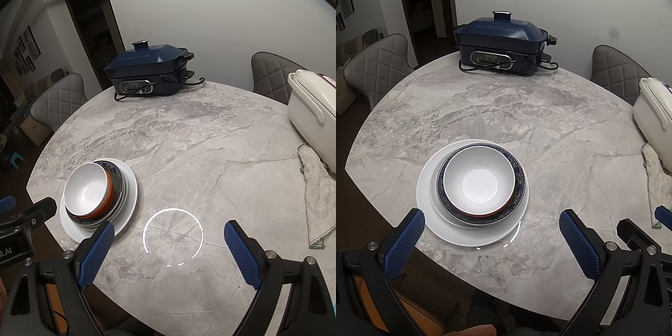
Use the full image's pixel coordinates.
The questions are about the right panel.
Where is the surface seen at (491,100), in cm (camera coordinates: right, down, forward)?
(-3.5, -19.6, 45.5)

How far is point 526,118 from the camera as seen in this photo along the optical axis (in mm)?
430

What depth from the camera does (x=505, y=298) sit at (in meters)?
0.238

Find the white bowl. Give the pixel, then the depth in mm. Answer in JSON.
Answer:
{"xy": [479, 182], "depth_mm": 280}

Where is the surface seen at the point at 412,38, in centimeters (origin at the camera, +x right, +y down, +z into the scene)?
(-118.5, -173.7, 144.9)

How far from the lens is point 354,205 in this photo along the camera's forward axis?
3.225 ft

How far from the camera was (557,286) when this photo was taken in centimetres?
25.0

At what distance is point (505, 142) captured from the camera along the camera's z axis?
0.389 metres

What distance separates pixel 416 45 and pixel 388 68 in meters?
2.408

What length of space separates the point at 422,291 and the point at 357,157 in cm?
96.6

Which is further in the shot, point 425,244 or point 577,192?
point 577,192

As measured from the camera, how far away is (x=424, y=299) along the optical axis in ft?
2.454

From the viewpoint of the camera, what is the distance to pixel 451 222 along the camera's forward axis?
0.880 feet

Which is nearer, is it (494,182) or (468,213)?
(468,213)

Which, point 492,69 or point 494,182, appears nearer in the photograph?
point 494,182

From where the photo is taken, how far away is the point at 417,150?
14.40 inches

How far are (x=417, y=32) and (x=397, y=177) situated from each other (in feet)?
12.375

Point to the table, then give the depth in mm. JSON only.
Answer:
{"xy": [550, 142], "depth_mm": 399}

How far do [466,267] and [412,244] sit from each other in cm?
22.1
